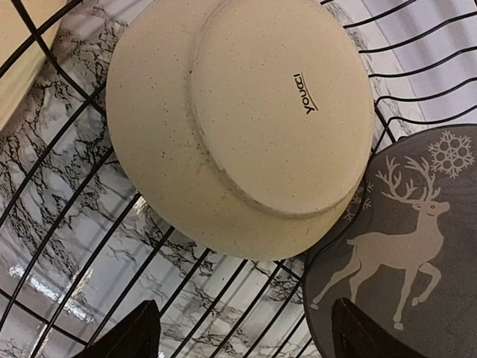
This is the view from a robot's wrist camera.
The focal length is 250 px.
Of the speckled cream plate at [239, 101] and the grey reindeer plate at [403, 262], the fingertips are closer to the speckled cream plate.
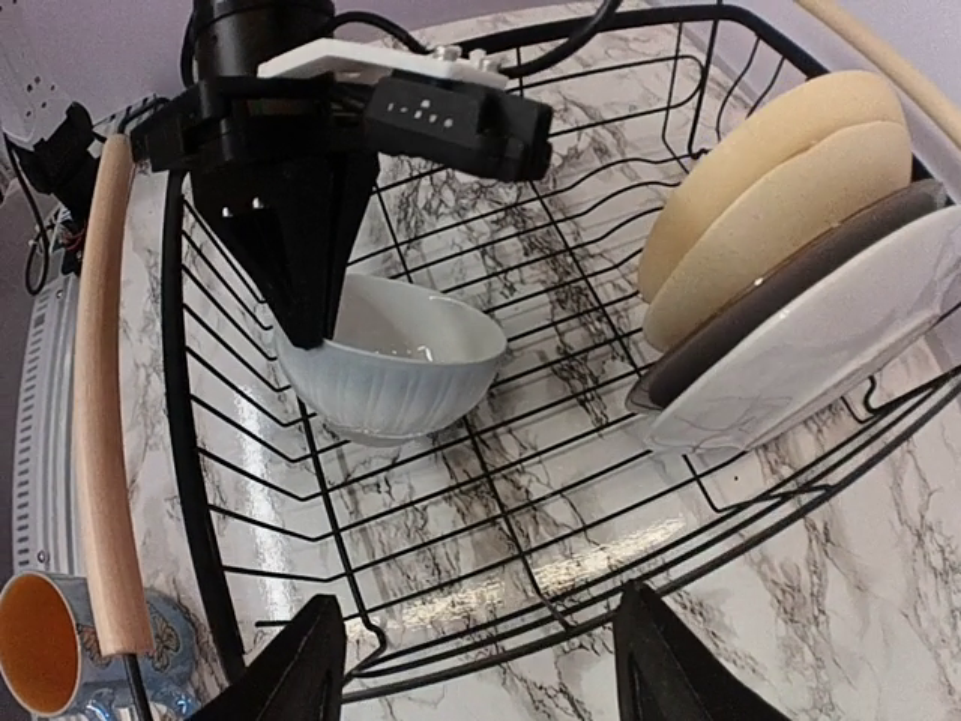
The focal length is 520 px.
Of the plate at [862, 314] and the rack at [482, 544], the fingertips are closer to the plate.
